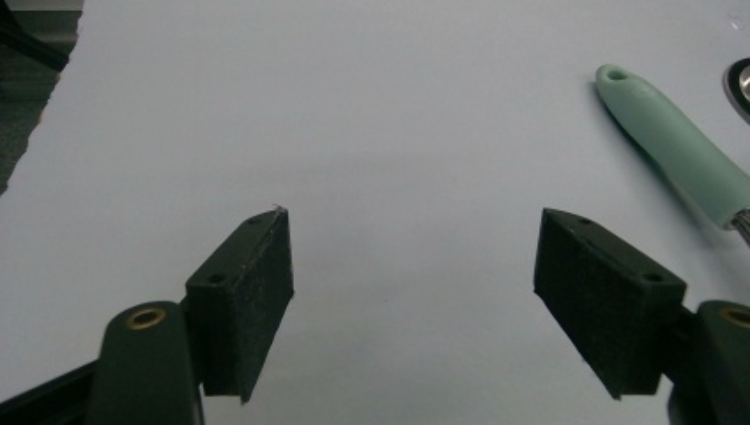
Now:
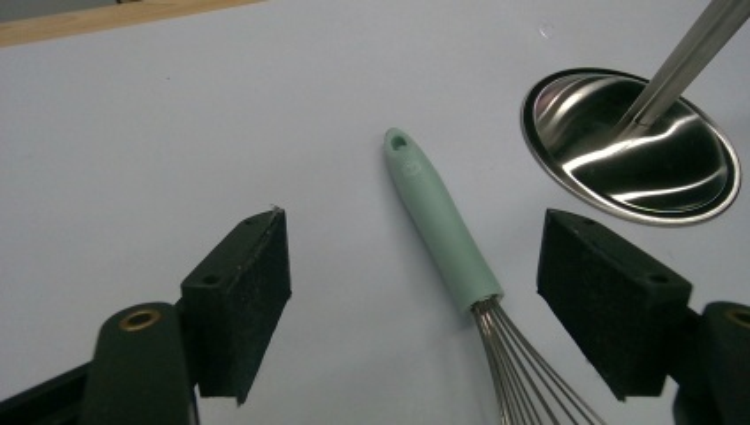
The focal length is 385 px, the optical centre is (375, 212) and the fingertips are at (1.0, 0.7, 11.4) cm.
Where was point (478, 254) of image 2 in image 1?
[733, 169]
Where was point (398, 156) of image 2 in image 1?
[622, 85]
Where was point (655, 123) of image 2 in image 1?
out of view
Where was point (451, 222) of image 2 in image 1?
[696, 137]
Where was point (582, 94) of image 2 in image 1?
out of view
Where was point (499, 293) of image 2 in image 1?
out of view
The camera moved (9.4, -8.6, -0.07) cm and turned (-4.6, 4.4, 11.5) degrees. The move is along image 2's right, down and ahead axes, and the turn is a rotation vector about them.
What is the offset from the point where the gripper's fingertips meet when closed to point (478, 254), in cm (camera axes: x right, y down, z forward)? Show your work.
In image 1: (733, 169)
Lens distortion: small
With the camera's turn undone = (733, 169) rotated by (4.6, -4.4, -11.5) degrees = (670, 76)
Shift in x = 670 − 478 = 192 px
Pixels from centre = 670 − 375 = 295 px
Depth = (focal length × move right − pixels from centre × move ahead) / shift = (385 × 9.4 − 295 × (-0.07)) / 192 = (3619 − (-20.65)) / 192 = 3639.65 / 192 = 19.0 cm
Right of the camera = (x − centre x) × depth / focal length = (478 − 375) × 19.0 / 385 = 5.1 cm
Down from the camera = (y − centre y) × depth / focal length = (254 − 212) × 19.0 / 385 = 2.1 cm
Offset = (right, down, depth) − fingertips = (5.1, 2.1, 19.0) − (1.0, 0.7, 11.4) = (4.1, 1.4, 7.6) cm
Would closing now pinch that exact spot? no
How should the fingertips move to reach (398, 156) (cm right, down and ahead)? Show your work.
In image 1: (622, 85)
Lens distortion: small
With the camera's turn undone = (622, 85) rotated by (4.6, -4.4, -11.5) degrees = (557, 12)
Shift in x = 557 − 398 = 159 px
Pixels from centre = 557 − 375 = 182 px
Depth = (focal length × move right − pixels from centre × move ahead) / shift = (385 × 9.4 − 182 × (-0.07)) / 159 = (3619 − (-12.74)) / 159 = 3631.74 / 159 = 22.8 cm
Right of the camera = (x − centre x) × depth / focal length = (398 − 375) × 22.8 / 385 = 1.4 cm
Down from the camera = (y − centre y) × depth / focal length = (156 − 212) × 22.8 / 385 = -3.3 cm
Offset = (right, down, depth) − fingertips = (1.4, -3.3, 22.8) − (1.0, 0.7, 11.4) = (0.4, -4.0, 11.4) cm
Would closing now pinch that exact spot? no
